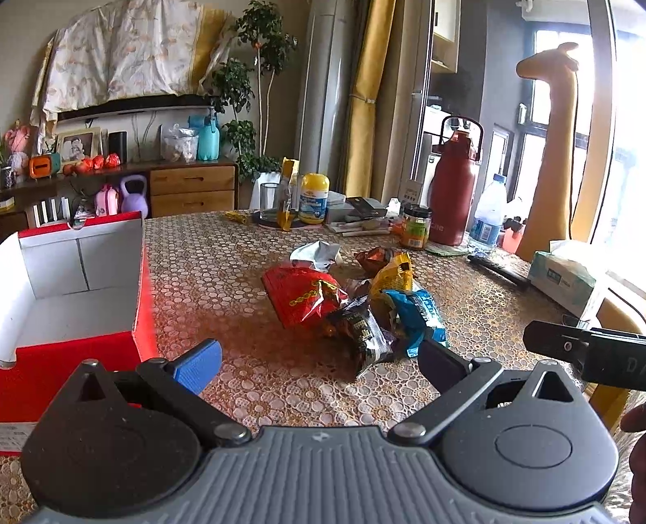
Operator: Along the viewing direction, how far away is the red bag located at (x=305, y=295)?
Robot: About 298 mm
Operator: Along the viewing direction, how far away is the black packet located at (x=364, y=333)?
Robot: About 284 mm
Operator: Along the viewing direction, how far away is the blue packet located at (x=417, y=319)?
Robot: About 323 mm
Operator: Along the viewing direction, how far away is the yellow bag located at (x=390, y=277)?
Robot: About 361 mm
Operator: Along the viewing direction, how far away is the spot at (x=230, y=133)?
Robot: About 1680 mm
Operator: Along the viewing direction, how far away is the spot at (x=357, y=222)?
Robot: About 690 mm
